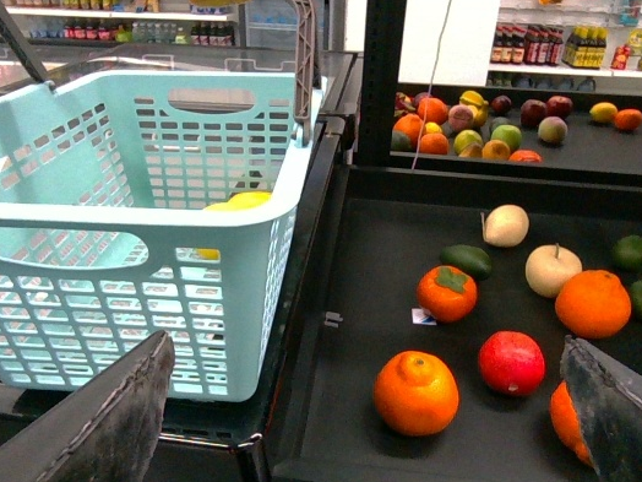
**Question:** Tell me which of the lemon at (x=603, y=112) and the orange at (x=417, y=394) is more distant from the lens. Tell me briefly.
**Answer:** The lemon, by depth.

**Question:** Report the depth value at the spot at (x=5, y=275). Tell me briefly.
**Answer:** Close to 305 mm.

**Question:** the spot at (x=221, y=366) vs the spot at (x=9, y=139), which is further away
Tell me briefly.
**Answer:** I'd go with the spot at (x=9, y=139).

